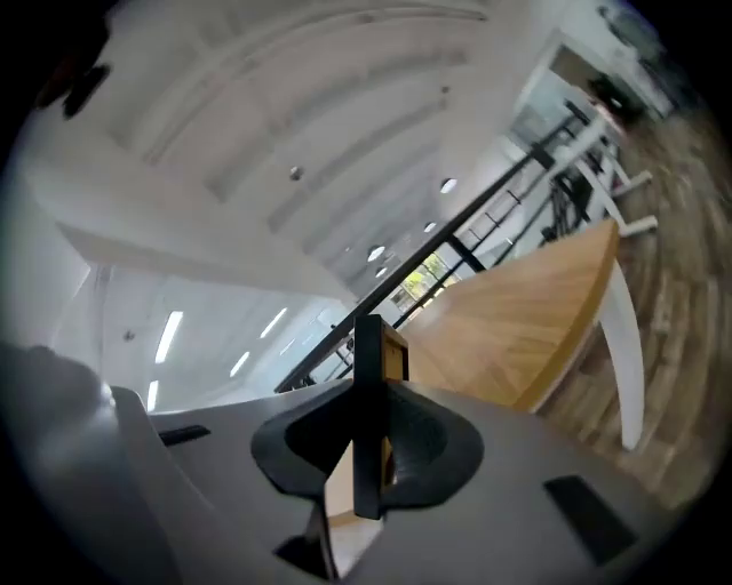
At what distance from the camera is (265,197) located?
8.755 feet

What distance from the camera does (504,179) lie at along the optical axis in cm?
102.1

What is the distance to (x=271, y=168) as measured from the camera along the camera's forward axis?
2.304m

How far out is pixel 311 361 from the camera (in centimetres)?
110.6

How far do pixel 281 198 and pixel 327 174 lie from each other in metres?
1.116

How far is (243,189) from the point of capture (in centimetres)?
217.7

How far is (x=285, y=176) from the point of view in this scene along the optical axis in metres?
2.622

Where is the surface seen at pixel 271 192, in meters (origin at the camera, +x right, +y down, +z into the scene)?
(-1.827, -1.897, 2.679)

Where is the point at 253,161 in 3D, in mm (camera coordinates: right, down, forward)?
(-1748, -1993, 1911)

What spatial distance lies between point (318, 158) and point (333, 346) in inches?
138.51

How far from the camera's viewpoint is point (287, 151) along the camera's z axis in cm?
224.4

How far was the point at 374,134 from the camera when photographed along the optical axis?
119.77 inches

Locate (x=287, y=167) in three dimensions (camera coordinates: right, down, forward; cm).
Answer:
(-147.3, -227.5, 250.2)

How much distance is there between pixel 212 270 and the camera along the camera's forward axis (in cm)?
127.2
